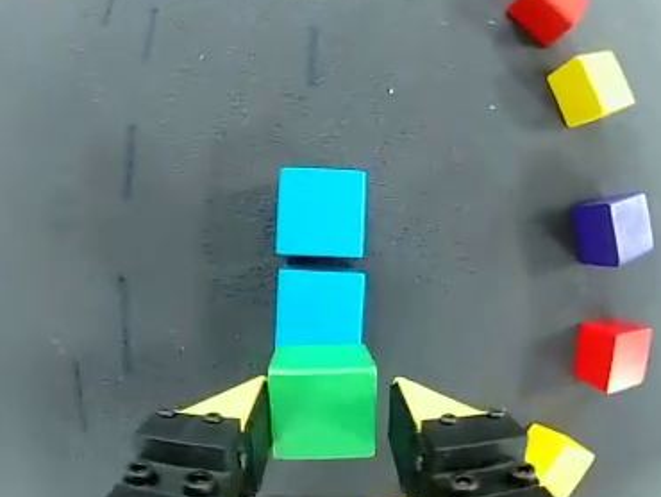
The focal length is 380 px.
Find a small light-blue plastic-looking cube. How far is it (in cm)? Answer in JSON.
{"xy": [318, 201], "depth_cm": 12.7}
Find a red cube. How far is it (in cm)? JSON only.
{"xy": [549, 8], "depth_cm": 13.6}
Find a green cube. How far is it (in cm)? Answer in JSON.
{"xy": [322, 385], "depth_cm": 9.7}
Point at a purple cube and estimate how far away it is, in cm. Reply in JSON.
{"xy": [611, 224], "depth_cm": 13.3}
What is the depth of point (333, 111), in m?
0.158
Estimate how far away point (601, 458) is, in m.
0.163
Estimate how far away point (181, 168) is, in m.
0.155
